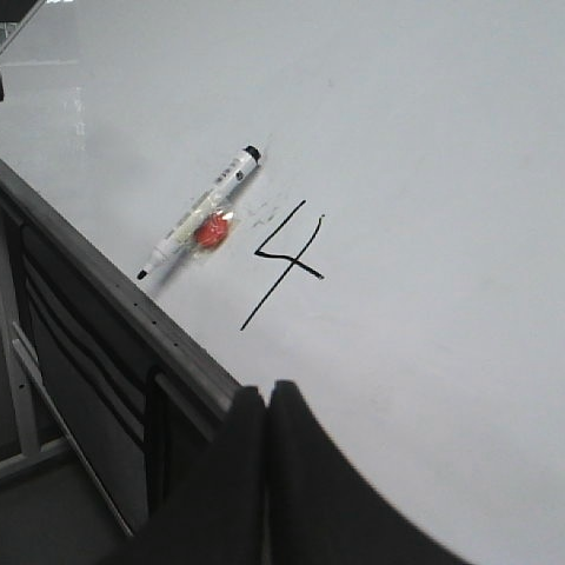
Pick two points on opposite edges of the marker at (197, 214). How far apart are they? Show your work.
Actual span: about 13.0 cm
Edge pixels: (138, 278), (257, 149)
Span in the image = sqrt((257 - 138)^2 + (278 - 149)^2) = 176 px
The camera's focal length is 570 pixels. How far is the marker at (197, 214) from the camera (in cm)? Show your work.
Depth = focal length * actual span / span in the image = 570 * 13.0 / 176 = 42.1 cm
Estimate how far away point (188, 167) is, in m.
0.490
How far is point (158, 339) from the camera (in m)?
0.406
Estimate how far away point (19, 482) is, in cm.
129.9
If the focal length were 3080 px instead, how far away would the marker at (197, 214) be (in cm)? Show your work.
Depth = focal length * actual span / span in the image = 3080 * 13.0 / 176 = 227.5 cm
